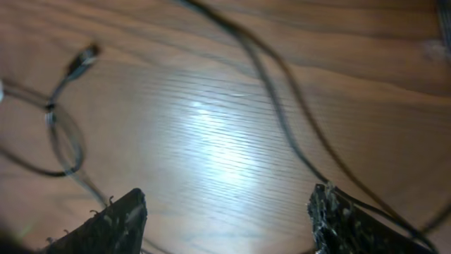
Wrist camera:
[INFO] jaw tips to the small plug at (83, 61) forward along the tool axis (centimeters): 15
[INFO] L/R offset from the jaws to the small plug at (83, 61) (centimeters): left by 14
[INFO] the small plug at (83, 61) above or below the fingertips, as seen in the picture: above
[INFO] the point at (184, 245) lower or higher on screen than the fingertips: lower
